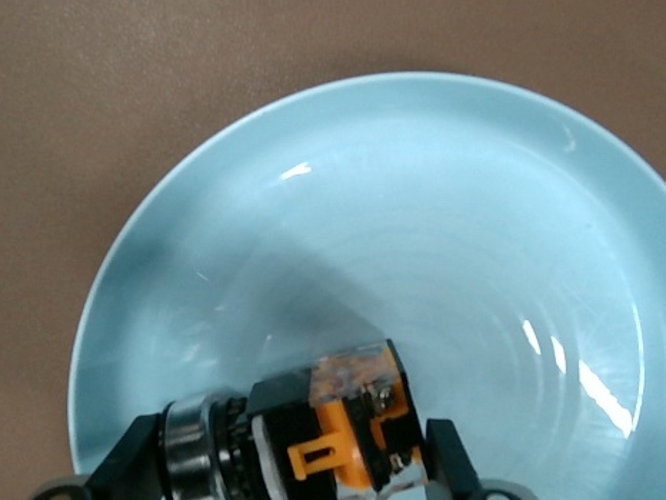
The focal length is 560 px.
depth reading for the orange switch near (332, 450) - 0.134 m.
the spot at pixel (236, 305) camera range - 0.163 m.
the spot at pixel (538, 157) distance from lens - 0.157 m.
